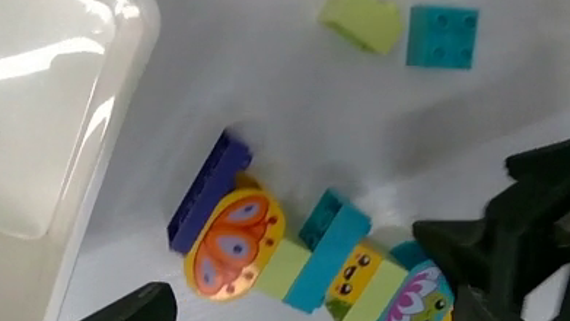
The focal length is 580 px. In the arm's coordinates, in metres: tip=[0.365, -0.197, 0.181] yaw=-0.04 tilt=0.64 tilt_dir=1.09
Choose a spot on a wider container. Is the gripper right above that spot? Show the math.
Wider container: at (8, 43)
Where the gripper would land: (226, 182)
Gap right in the image ≈ -0.092 m
Gap up in the image ≈ 0.064 m
Image right, in the arm's axes = (cos(yaw), sin(yaw)) = (cos(-0.04), sin(-0.04)) = (0.999, -0.040)
Image up, in the arm's axes = (-sin(yaw), cos(yaw)) = (0.040, 0.999)
Move = gap right × image right + gap up × image up = -0.092 × (0.999, -0.040) + 0.064 × (0.040, 0.999) = (-0.089, 0.068) m
Target = tip + move = (0.365, -0.197) + (-0.089, 0.068) = (0.276, -0.129) m
Distance to move = √((-0.089)² + 0.068²) = 0.112 m
Lined up (within 0.02 m)? 0.112 ≥ 0.02, so no
